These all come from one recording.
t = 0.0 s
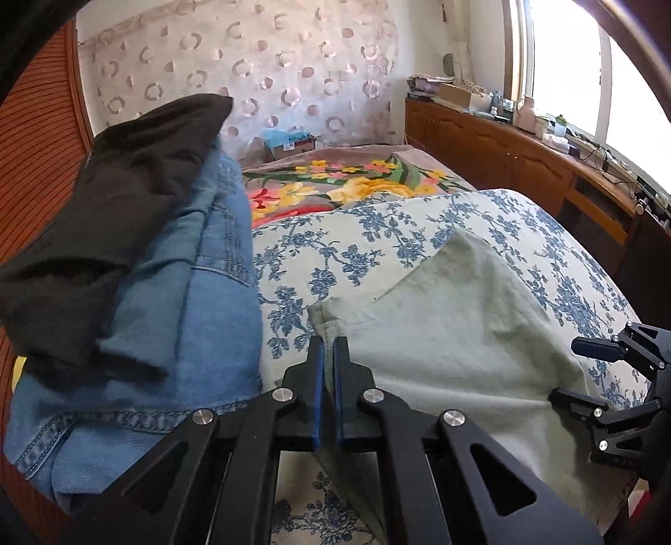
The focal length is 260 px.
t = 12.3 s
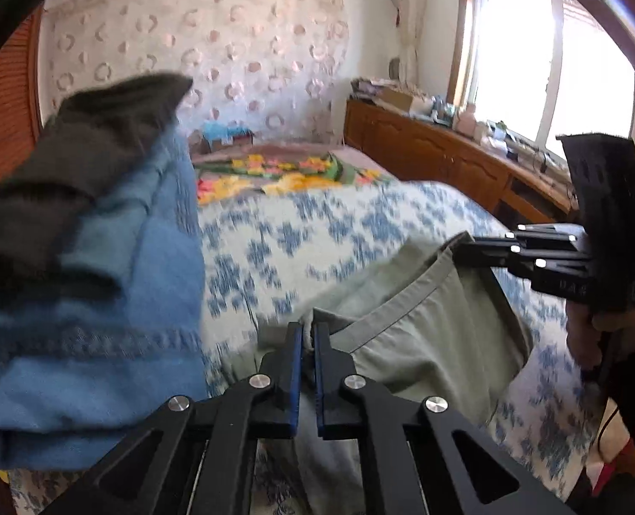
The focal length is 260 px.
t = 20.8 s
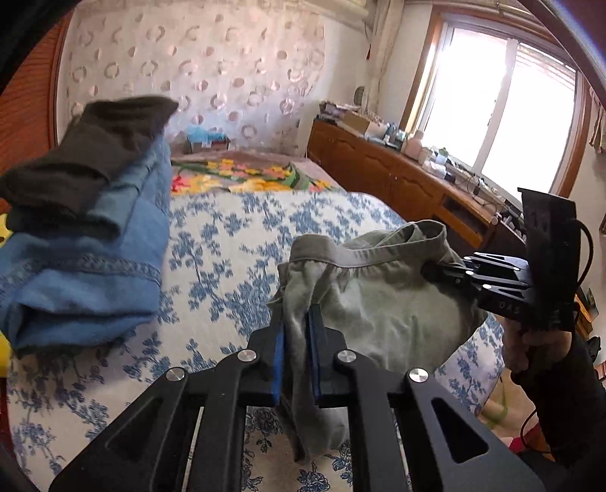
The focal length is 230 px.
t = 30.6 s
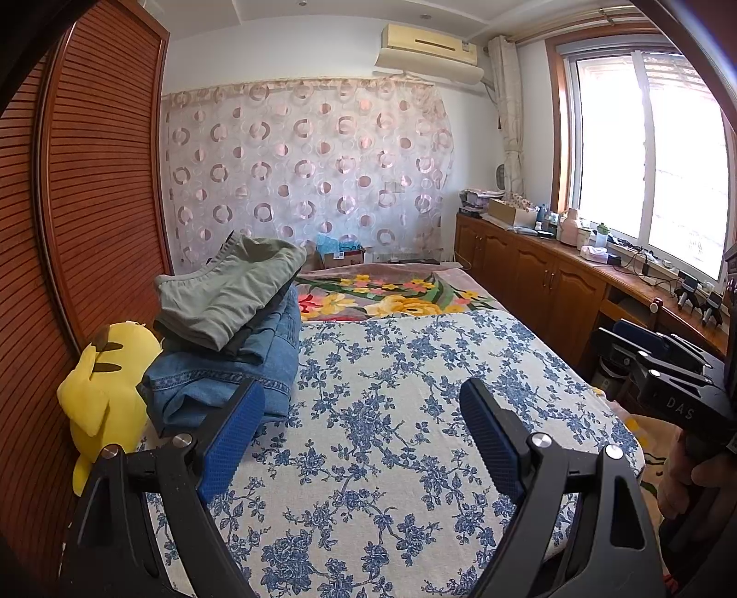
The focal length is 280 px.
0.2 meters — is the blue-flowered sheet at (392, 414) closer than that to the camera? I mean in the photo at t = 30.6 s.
No
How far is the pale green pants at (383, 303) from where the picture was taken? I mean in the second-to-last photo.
The photo places the pale green pants at (383, 303) at a depth of 0.141 meters.
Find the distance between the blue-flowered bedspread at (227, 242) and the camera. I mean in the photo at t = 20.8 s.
The camera sees the blue-flowered bedspread at (227, 242) at a depth of 0.292 meters.
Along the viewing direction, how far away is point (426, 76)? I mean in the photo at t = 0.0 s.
The estimated depth of point (426, 76) from the camera is 1.423 meters.
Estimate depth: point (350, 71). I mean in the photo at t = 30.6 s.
Seen from the camera, point (350, 71) lies at a depth of 1.588 meters.
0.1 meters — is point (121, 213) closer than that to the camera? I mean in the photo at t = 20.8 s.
No
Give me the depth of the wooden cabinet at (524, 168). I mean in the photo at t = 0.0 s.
By my estimate, the wooden cabinet at (524, 168) is 1.006 meters from the camera.
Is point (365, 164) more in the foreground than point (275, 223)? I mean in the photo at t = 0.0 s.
No
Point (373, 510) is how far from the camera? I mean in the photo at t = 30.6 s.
Point (373, 510) has a depth from the camera of 0.227 meters.
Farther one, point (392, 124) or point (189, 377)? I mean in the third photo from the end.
From the camera's viewpoint, the farther of point (392, 124) and point (189, 377) is point (392, 124).
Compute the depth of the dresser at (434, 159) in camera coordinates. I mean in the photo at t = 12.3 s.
Seen from the camera, the dresser at (434, 159) lies at a depth of 1.435 meters.
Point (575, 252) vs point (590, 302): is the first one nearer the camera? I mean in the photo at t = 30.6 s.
No
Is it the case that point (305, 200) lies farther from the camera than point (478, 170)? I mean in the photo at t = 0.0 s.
No
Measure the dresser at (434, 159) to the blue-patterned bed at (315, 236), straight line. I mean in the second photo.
Measured point to point, the dresser at (434, 159) and the blue-patterned bed at (315, 236) are 1.481 meters apart.
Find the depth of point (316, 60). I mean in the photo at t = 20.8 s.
The estimated depth of point (316, 60) from the camera is 1.599 meters.
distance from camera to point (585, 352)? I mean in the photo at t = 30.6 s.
Point (585, 352) has a depth from the camera of 1.179 meters.
